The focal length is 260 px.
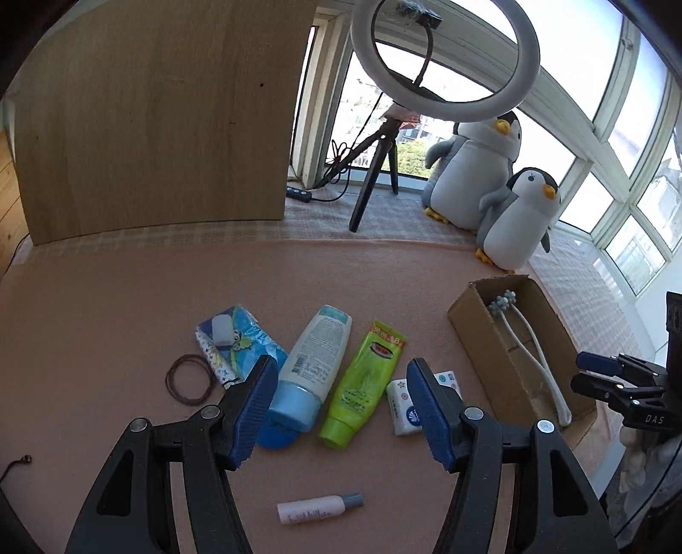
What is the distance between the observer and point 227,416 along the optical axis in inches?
2.87

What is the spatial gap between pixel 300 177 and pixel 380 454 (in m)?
0.470

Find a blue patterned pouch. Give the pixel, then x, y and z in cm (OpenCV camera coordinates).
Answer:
[237, 341], at (-10.4, 5.0, 24.1)

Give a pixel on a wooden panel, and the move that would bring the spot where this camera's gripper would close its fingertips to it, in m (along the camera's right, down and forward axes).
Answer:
(158, 119), offset (-0.248, -0.265, 0.100)

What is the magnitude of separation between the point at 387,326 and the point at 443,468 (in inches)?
7.01

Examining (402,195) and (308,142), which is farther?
(402,195)

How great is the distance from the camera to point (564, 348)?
0.293 m

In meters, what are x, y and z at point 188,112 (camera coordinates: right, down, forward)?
(-0.203, -0.235, 0.242)

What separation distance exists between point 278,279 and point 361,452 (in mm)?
221

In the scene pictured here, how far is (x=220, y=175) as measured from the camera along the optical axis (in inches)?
12.55

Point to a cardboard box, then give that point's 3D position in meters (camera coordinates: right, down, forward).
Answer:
[473,341], at (0.164, 0.063, 0.295)

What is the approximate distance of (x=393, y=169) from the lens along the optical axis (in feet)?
1.520

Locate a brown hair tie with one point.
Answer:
(190,379)

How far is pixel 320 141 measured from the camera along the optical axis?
40.0cm

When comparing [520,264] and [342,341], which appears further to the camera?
[520,264]

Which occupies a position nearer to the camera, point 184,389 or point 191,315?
point 184,389

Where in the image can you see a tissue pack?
[403, 403]

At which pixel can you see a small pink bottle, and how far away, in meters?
(318,507), 0.158 meters

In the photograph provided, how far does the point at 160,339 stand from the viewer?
232 millimetres

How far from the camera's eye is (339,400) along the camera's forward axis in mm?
225

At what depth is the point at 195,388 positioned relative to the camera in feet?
0.698

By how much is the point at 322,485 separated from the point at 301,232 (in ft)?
1.090

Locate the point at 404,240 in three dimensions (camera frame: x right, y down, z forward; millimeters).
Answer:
(104, -83, 424)
